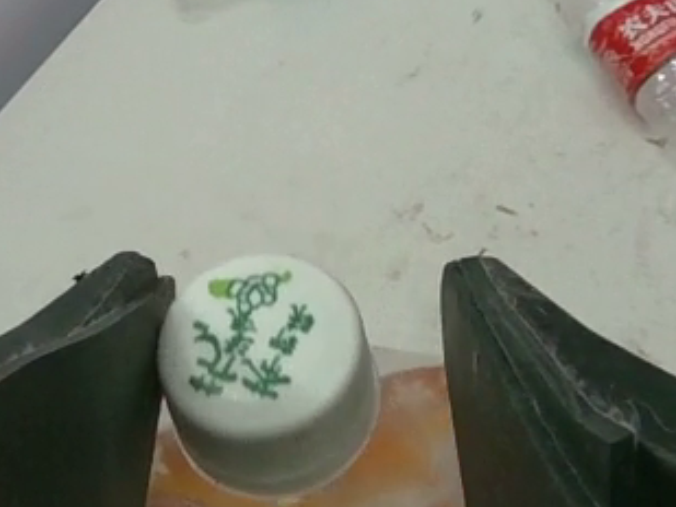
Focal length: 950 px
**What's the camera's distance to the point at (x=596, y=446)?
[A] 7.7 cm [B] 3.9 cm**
[A] 7.7 cm

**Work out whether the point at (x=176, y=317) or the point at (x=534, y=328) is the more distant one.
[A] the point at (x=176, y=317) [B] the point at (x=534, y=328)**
[A] the point at (x=176, y=317)

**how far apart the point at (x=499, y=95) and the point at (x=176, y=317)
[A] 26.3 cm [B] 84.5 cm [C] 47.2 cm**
[C] 47.2 cm

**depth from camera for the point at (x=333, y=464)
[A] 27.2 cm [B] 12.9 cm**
[B] 12.9 cm

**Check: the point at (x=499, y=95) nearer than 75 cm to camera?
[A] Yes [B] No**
[A] Yes

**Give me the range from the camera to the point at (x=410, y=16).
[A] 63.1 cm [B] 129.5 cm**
[A] 63.1 cm

